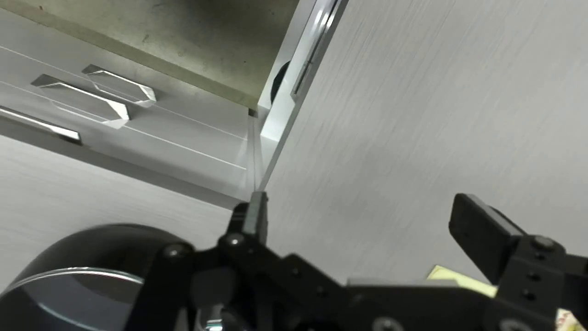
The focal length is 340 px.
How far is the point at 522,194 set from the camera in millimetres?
470

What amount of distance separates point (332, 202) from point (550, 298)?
1.206 feet

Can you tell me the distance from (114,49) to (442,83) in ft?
3.92

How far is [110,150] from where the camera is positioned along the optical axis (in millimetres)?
525

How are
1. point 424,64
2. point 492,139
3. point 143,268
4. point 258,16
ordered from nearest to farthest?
point 143,268, point 424,64, point 492,139, point 258,16

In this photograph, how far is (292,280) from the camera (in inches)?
3.52

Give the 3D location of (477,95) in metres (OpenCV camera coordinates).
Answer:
(0.221, -0.086, 0.409)

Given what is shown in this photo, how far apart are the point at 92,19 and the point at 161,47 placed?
0.23m

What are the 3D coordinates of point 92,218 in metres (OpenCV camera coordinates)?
(-0.259, 0.066, 0.431)

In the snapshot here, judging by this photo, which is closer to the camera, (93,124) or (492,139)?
(492,139)

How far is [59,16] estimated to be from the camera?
1155 mm

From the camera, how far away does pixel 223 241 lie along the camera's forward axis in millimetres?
115

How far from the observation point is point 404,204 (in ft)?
1.51

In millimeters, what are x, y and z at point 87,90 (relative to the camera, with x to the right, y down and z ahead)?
(-400, -147, 649)

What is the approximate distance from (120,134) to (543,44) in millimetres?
637

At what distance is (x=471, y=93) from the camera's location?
40.8 cm

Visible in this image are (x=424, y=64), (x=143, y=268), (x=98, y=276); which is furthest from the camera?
(x=424, y=64)

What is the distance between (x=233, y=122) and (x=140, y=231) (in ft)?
1.98

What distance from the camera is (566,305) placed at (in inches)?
4.57

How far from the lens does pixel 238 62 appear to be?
1.27 meters

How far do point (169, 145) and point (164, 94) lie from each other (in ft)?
1.18

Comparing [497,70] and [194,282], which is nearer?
[194,282]

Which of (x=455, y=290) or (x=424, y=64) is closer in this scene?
(x=455, y=290)
